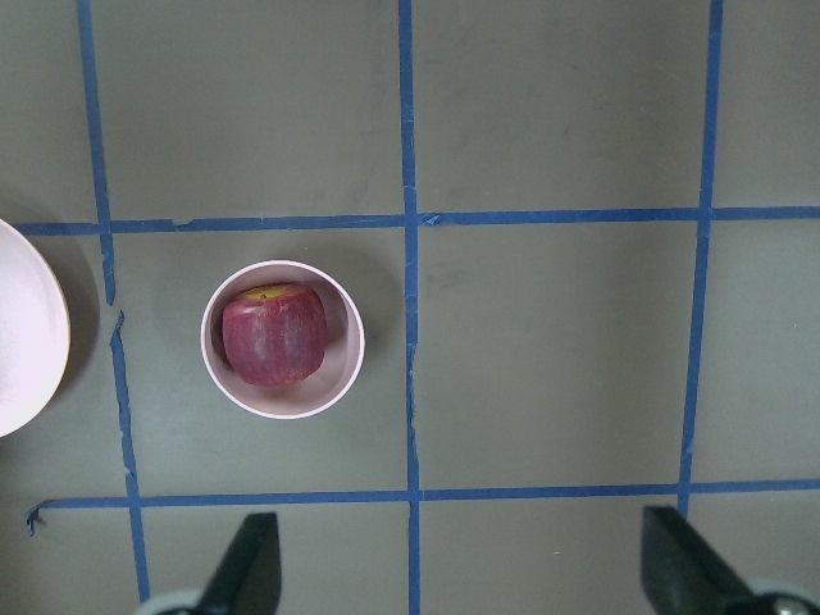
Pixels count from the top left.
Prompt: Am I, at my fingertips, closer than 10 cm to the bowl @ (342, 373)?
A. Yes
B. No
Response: B. No

